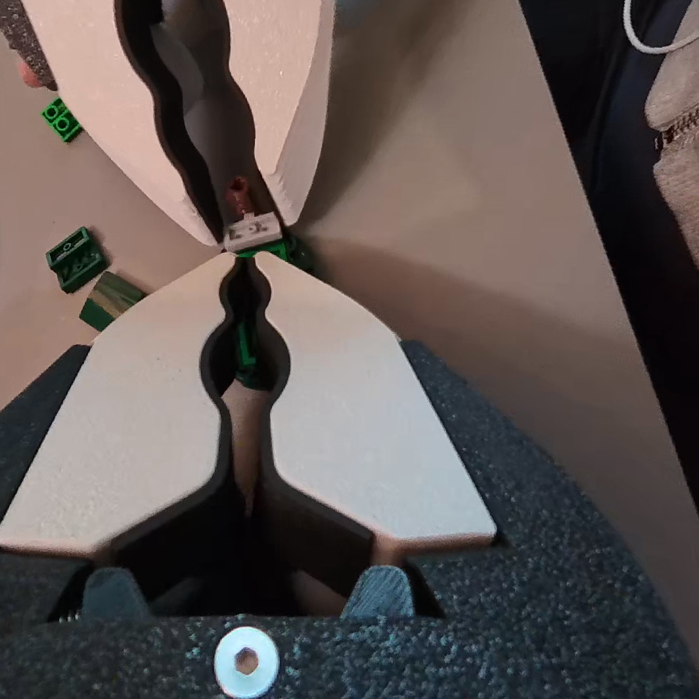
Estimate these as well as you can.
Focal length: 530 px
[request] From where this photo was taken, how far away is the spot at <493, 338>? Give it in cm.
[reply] I'd say 14.1 centimeters.
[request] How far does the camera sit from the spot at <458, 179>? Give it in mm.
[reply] The spot at <458, 179> sits about 150 millimeters away.
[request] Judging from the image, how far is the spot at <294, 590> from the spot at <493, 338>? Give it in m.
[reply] About 0.078 meters, straight-line.
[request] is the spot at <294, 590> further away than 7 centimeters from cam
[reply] Yep.
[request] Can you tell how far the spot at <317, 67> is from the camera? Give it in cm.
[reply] Roughly 11.6 centimeters.
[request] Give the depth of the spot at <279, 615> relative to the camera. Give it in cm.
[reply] Looks like 13.4 centimeters.
